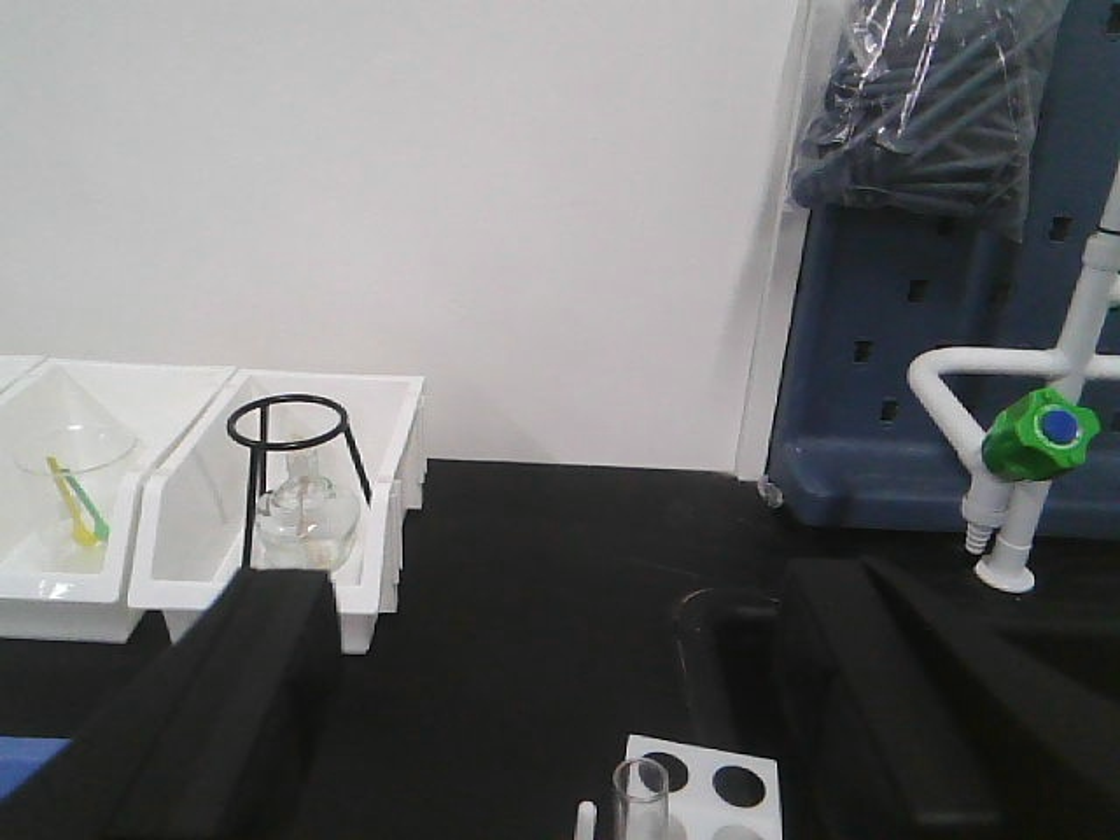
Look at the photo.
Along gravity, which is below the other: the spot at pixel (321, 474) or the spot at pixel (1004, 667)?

The spot at pixel (321, 474) is lower.

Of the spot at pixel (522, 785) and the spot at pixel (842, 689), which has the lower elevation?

It's the spot at pixel (522, 785).

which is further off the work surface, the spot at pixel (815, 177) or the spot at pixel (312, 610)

The spot at pixel (312, 610) is higher.

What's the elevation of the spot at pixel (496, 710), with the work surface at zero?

Its height is 0.000 m.

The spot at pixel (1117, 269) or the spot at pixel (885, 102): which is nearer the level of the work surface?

The spot at pixel (1117, 269) is lower.

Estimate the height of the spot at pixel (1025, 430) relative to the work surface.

It's 0.224 m up.

